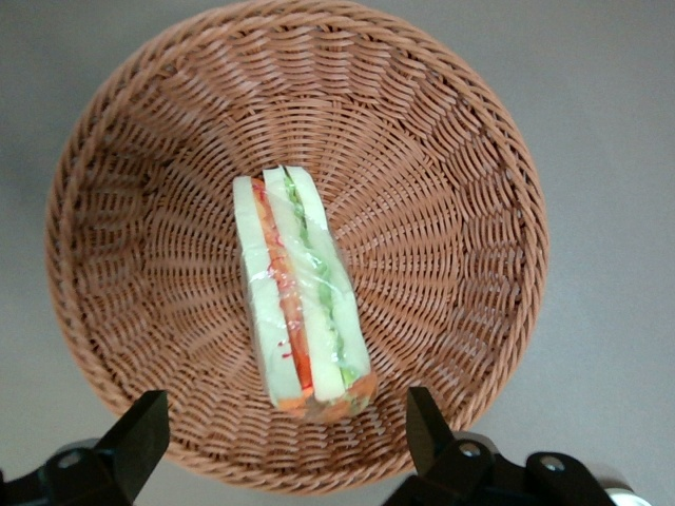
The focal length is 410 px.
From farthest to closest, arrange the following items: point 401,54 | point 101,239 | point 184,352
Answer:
point 184,352 > point 101,239 > point 401,54

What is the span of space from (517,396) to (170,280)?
269 millimetres

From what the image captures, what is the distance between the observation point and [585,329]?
303 millimetres

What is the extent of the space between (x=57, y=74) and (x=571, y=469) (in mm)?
341

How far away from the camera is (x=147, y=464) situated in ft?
0.416

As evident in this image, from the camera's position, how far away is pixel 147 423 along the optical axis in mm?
126

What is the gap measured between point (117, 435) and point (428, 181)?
223 mm

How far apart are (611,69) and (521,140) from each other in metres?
0.111

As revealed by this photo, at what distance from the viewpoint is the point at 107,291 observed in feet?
0.833

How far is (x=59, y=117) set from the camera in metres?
0.271

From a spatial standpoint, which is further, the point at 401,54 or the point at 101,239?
the point at 101,239

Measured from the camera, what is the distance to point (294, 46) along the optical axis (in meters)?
0.230

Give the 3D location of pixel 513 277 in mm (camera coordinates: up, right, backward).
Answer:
(-12, 105, -249)

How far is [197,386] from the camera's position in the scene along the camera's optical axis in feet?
0.920

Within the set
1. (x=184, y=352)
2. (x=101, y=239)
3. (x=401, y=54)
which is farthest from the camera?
(x=184, y=352)

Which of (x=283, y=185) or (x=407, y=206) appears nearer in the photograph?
(x=283, y=185)

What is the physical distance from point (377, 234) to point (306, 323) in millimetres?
112

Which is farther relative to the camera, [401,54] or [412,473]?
[412,473]

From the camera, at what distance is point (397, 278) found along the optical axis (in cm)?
27.9

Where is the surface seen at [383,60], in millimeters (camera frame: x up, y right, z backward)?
(112, 24, -231)

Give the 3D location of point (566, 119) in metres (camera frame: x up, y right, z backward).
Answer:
(0.095, 0.155, -0.278)

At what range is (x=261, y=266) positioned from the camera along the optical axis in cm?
20.0

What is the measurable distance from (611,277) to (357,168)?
0.666ft
